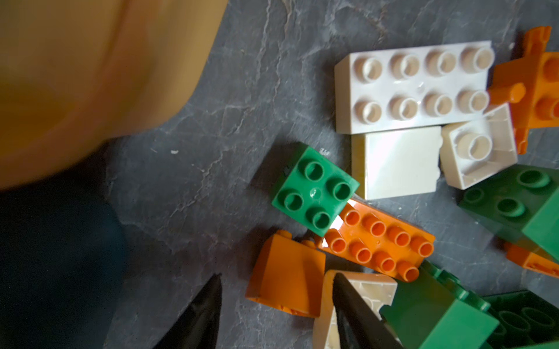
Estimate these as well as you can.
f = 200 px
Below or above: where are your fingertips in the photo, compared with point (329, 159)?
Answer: below
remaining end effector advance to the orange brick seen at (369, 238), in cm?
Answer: around 2.1 cm
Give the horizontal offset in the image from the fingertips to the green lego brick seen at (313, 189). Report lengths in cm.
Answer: right by 1.7 cm
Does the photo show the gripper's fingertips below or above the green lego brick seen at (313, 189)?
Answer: below
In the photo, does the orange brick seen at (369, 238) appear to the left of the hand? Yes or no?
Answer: no
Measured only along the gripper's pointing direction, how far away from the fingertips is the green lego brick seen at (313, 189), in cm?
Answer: around 1.7 cm
